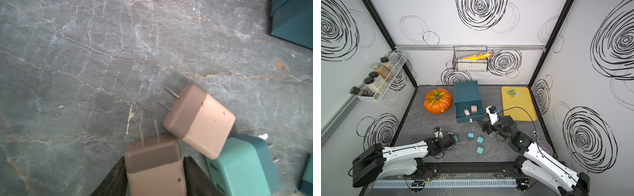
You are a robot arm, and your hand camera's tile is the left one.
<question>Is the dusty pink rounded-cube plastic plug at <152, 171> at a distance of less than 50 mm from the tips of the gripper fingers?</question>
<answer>yes</answer>
